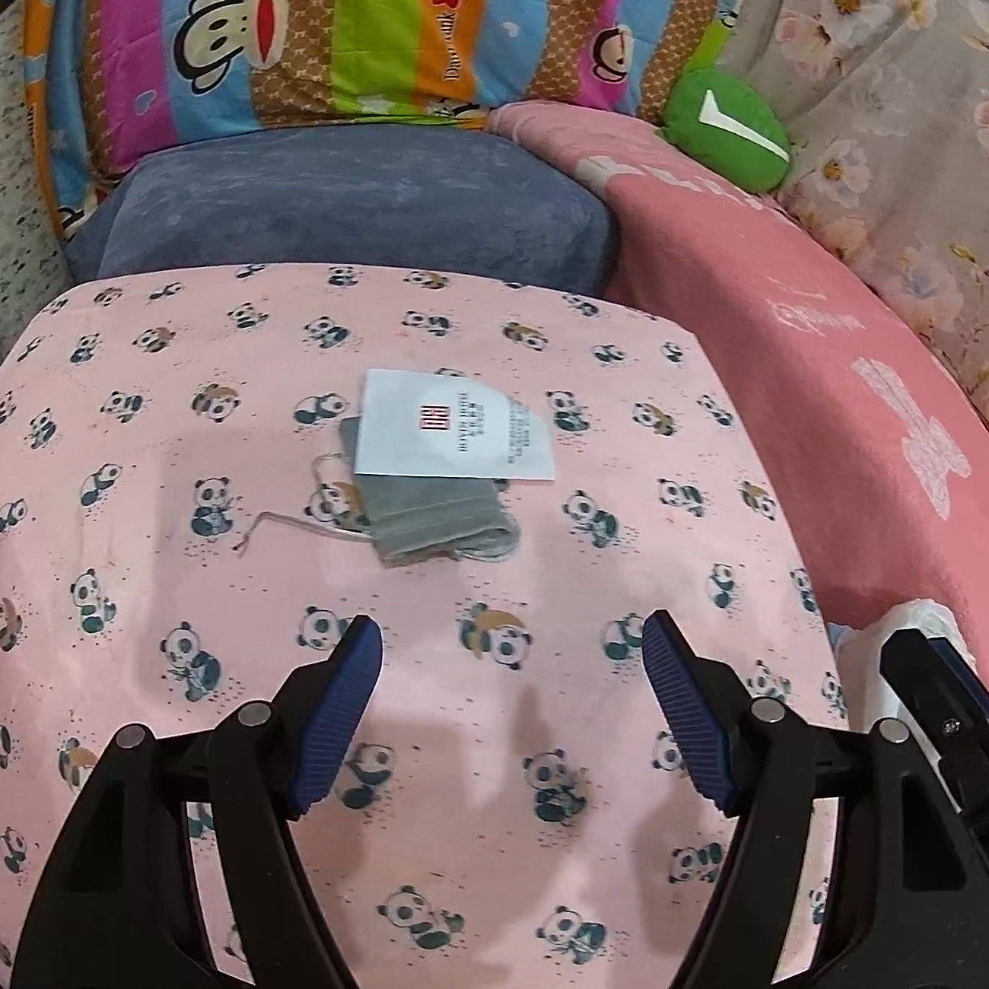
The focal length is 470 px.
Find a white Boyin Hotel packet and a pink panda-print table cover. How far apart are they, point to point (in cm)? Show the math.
White Boyin Hotel packet: pixel (421, 424), depth ≈ 25.5 cm
Pink panda-print table cover: pixel (513, 825), depth ≈ 17.0 cm
Offset in the image plane ≈ 19.3 cm
Depth offset = 25.5 - 17.0 = 8.5 cm
Straight-line distance = sqrt(offset in the image plane^2 + depth offset^2) = sqrt(19.3^2 + 8.5^2) = 21.1 cm
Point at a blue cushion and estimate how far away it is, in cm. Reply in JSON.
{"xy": [357, 194], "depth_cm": 45.2}
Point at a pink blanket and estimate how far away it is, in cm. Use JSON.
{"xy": [902, 499], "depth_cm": 35.1}
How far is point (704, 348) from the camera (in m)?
0.538
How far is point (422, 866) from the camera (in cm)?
15.1
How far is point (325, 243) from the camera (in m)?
0.437
